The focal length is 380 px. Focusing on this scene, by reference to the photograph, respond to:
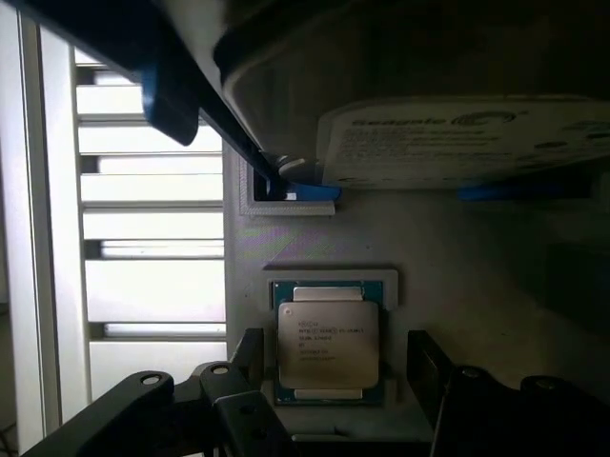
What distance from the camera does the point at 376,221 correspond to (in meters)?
0.166

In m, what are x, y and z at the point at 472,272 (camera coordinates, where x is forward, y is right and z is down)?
(0.167, 0.075, 0.018)

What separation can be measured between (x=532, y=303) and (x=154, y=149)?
0.186 meters

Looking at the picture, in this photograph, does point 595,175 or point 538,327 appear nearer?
point 595,175

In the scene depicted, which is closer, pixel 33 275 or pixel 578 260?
pixel 578 260

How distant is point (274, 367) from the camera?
0.166m

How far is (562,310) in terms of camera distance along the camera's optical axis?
15.9 cm

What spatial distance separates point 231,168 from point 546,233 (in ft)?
0.467

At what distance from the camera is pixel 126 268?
178mm

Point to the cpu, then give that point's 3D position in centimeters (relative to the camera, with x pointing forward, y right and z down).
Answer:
(327, 345), at (15.7, 1.0, 4.7)

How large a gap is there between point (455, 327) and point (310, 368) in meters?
0.068

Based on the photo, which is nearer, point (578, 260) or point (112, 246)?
point (578, 260)

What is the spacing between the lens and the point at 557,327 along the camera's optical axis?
16.7 centimetres

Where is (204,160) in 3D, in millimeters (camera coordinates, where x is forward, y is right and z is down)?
(173, -46, -34)

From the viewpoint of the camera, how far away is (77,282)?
0.586 ft

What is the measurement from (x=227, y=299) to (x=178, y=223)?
0.043 meters

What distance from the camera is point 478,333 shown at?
168mm

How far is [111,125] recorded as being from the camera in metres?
0.174
